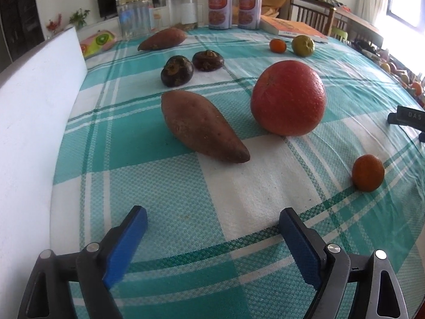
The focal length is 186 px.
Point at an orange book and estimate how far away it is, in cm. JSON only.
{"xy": [292, 27], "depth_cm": 40.6}
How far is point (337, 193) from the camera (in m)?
0.123
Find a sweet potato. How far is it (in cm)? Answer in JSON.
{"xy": [202, 125], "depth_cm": 12.8}
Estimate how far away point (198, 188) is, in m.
0.128
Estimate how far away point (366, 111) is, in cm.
20.2
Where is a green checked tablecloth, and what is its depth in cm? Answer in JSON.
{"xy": [184, 188], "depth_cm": 12.9}
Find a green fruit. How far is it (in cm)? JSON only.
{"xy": [303, 45], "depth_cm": 28.2}
